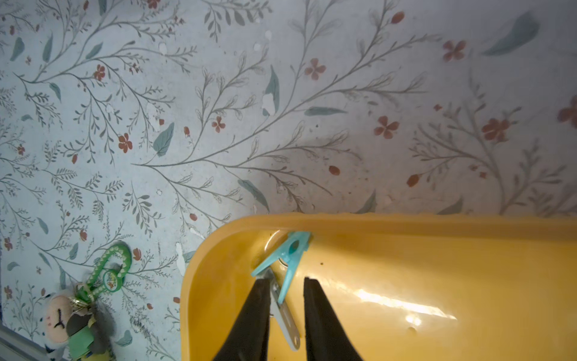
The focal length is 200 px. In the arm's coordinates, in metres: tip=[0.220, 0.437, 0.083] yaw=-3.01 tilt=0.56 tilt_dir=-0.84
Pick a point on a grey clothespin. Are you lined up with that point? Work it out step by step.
Grey clothespin: pixel (285, 322)
Spot straight below the gripper: (313, 250)
Offset right in the image ≈ -0.017 m
Offset up in the image ≈ -0.047 m
Image right, in the arm's axes = (cos(yaw), sin(yaw)) = (cos(-3.01), sin(-3.01)) = (-0.991, -0.131)
Image up, in the arm's axes = (-sin(yaw), cos(yaw)) = (0.131, -0.991)
Move = offset right × image right + offset up × image up = -0.017 × (-0.991, -0.131) + (-0.047) × (0.131, -0.991) = (0.011, 0.049) m
Target = tip + move = (0.220, 0.437) + (0.011, 0.049) = (0.231, 0.486) m
Distance to move = √(0.011² + 0.049²) = 0.050 m
Lined up (within 0.02 m)? 0.050 ≥ 0.02, so no
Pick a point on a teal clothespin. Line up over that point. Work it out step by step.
Teal clothespin: pixel (288, 252)
Spot straight below the gripper: (313, 250)
Offset right in the image ≈ -0.015 m
Offset up in the image ≈ 0.001 m
Image right, in the arm's axes = (cos(yaw), sin(yaw)) = (cos(-3.01), sin(-3.01)) = (-0.991, -0.131)
Image up, in the arm's axes = (-sin(yaw), cos(yaw)) = (0.131, -0.991)
Move = offset right × image right + offset up × image up = -0.015 × (-0.991, -0.131) + 0.001 × (0.131, -0.991) = (0.015, 0.001) m
Target = tip + move = (0.220, 0.437) + (0.015, 0.001) = (0.235, 0.438) m
Distance to move = √(0.015² + 0.001²) = 0.015 m
Lined up before the move (within 0.02 m)? 0.015 < 0.02, so yes
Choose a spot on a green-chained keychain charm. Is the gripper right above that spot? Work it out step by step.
Green-chained keychain charm: pixel (109, 275)
Spot straight below the gripper: (313, 250)
Offset right in the image ≈ -0.209 m
Offset up in the image ≈ -0.046 m
Image right, in the arm's axes = (cos(yaw), sin(yaw)) = (cos(-3.01), sin(-3.01)) = (-0.991, -0.131)
Image up, in the arm's axes = (-sin(yaw), cos(yaw)) = (0.131, -0.991)
Move = offset right × image right + offset up × image up = -0.209 × (-0.991, -0.131) + (-0.046) × (0.131, -0.991) = (0.201, 0.073) m
Target = tip + move = (0.220, 0.437) + (0.201, 0.073) = (0.421, 0.510) m
Distance to move = √(0.201² + 0.073²) = 0.214 m
Lined up (within 0.02 m)? 0.214 ≥ 0.02, so no
